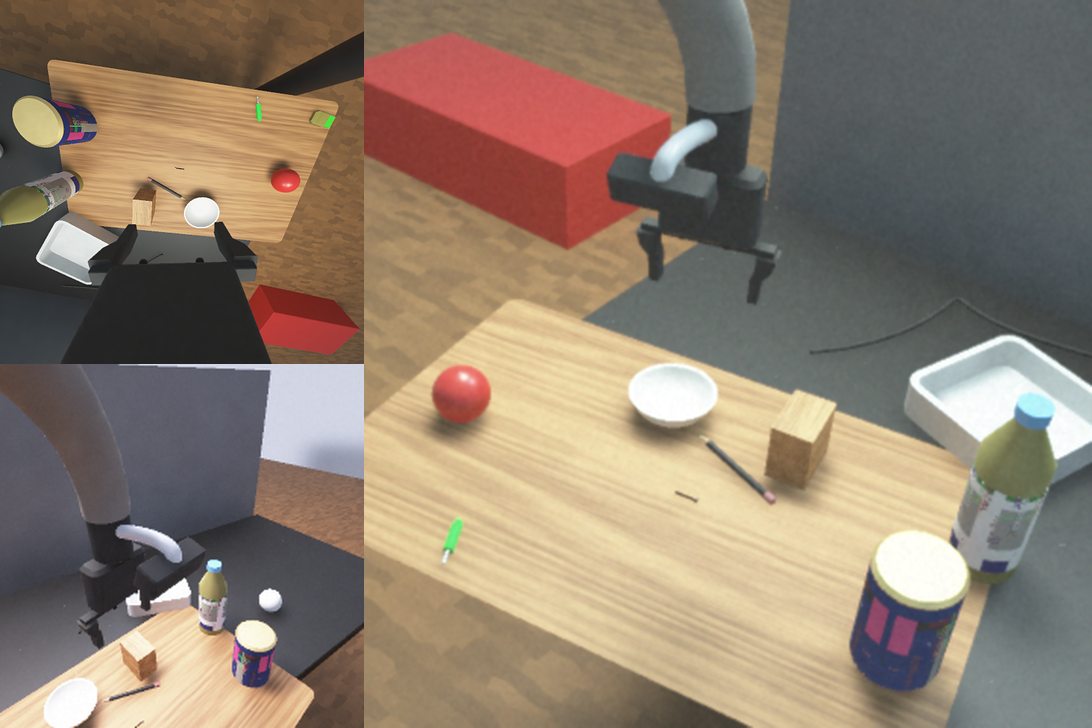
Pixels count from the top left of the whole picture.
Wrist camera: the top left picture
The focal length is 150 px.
Q: How far are the gripper fingertips from the bottle? Tell me briefly.
A: The bottle lies roughly 271 millimeters from the fingertips.
Q: Operator check: the bowl left or right of TCP? Use a full sentence.
A: The lateral correction needed for the bowl is to the right.
Q: Would the jaws have to travel up or down in the wrist-cam image to be aimed directly at the plug at pixel (258, 109)? Use a full sentence.
A: Judging by the wrist camera, the tool tip reaches alignment with the plug at pixel (258, 109) by moving up.
Q: State the up/down offset of the can from the gripper's pointing line in the end effector's frame. Use a full sentence.
A: In the end effector frame, the vertical misalignment between the approach axis and the can is 98 millimeters up.
Q: What is the separation between the fingertips and the block? Use a full sentence.
A: From the fingertips, the distance to the block comes to 206 millimeters.
Q: What left-right shift would put the TCP in line with the ball at pixel (285, 180)? Use a full sentence.
A: For the fingers to line up with the ball at pixel (285, 180), the hand should shift 231 millimeters to the right.
Q: The pencil: left or right of the hand? Use a full sentence.
A: From the hand's current position, the pencil is to the left.
Q: Where is the can left-right relative to the gripper fingers, and how far? Use a full sentence.
A: Relative to the jaws, the side-to-side position of the can is 188 millimeters to the left.
